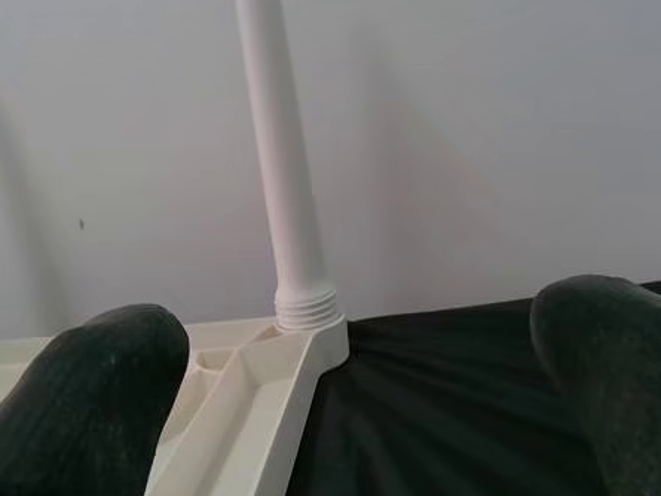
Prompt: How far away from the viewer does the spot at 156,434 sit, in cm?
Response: Somewhere near 8.5 centimeters.

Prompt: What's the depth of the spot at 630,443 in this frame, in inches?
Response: Depth: 2.9 inches.

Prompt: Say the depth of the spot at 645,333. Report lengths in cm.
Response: Close to 7.5 centimeters.

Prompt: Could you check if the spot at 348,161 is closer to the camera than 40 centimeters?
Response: No

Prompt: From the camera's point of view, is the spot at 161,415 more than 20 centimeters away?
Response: No

